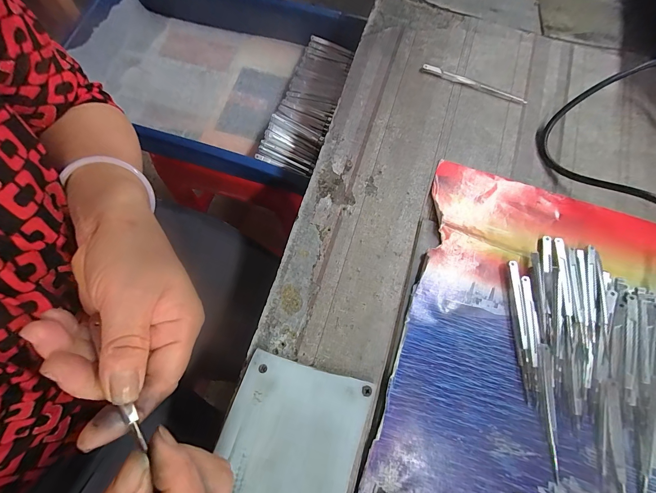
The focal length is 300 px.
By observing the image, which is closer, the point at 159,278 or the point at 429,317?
the point at 159,278

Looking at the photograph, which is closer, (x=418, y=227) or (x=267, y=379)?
(x=267, y=379)

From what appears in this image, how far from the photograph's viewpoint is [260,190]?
47.4cm

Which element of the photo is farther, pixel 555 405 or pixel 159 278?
pixel 555 405

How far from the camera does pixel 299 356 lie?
0.23m

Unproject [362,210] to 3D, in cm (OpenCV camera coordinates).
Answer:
(3.1, -3.2, 26.9)

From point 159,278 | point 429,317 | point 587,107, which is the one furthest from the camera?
point 587,107

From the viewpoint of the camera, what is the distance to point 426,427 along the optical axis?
0.22 metres

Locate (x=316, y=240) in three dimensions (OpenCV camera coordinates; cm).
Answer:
(-1.0, -0.5, 25.9)

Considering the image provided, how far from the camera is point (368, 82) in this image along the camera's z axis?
304 mm

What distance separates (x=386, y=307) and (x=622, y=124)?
12.10 inches

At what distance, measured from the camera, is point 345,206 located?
0.27 metres

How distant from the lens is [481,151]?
0.948ft

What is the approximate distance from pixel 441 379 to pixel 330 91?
1.362 ft

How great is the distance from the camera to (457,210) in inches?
10.67

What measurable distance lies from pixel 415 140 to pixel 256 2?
361mm

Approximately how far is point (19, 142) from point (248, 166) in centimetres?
21.6

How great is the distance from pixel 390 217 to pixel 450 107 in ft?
0.44

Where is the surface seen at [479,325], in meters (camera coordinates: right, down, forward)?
(0.123, 0.064, 0.245)

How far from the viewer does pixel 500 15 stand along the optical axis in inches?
13.23

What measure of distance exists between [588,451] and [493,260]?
15.1cm

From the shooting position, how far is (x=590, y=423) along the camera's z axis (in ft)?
0.74

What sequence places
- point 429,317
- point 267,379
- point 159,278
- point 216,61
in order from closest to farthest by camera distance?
1. point 159,278
2. point 267,379
3. point 429,317
4. point 216,61
